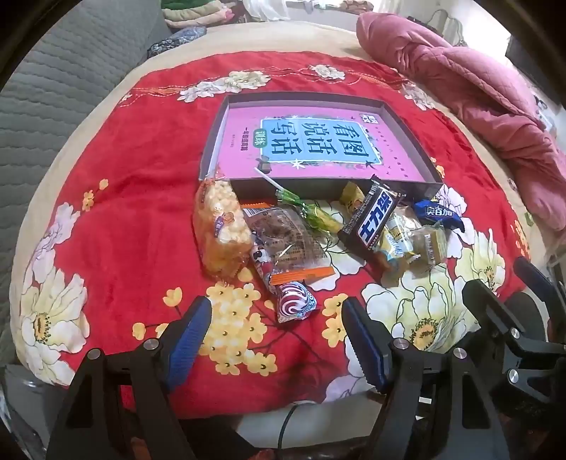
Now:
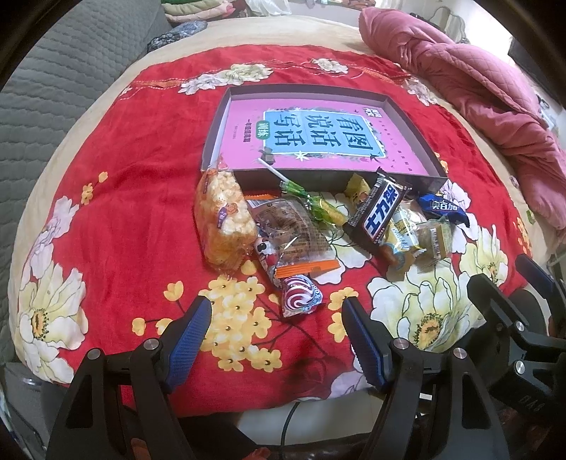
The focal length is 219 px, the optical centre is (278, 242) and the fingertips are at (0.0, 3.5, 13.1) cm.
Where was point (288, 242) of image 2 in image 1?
[282, 250]
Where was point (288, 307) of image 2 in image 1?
[283, 313]
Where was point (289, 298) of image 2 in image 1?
[283, 304]
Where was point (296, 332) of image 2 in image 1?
[291, 337]
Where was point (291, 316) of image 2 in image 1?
[286, 321]
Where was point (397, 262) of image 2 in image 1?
[391, 268]
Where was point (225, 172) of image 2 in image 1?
[222, 181]
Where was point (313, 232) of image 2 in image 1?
[308, 240]
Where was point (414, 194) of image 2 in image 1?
[409, 200]
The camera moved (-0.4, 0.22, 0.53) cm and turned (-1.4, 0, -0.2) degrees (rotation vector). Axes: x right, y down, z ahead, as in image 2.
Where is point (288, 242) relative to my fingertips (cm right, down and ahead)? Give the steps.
Same point in image 1: (282, 250)
Lens distortion: small
Corrected for the turn = (282, 250) rotated by (1.4, 0, 0.2) degrees = (282, 245)
Shift in x = 282 - 288 = -6 px, too small to triangulate
Depth ≈ 17.3 cm
Right of the camera = (x - centre x) * depth / focal length = (288 - 278) * 17.3 / 219 = 0.8 cm
Down from the camera = (y - centre y) * depth / focal length = (242 - 242) * 17.3 / 219 = 0.0 cm
From the fingertips = (right, down, depth) - fingertips = (0.8, 0.0, 17.3) - (0.0, 3.5, 13.1) = (0.8, -3.5, 4.2) cm
Would the fingertips close on that exact spot? no
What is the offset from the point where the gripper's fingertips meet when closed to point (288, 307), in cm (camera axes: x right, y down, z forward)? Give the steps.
Same point in image 1: (283, 313)
Lens distortion: small
Corrected for the turn = (283, 313) rotated by (1.4, 0, 0.2) degrees = (283, 307)
Shift in x = 283 - 288 = -5 px, too small to triangulate
Depth ≈ 15.8 cm
Right of the camera ≈ 0.7 cm
Down from the camera ≈ 4.9 cm
From the fingertips = (right, down, depth) - fingertips = (0.7, 4.9, 15.8) - (0.0, 3.5, 13.1) = (0.7, 1.4, 2.7) cm
Would the fingertips close on that exact spot? no
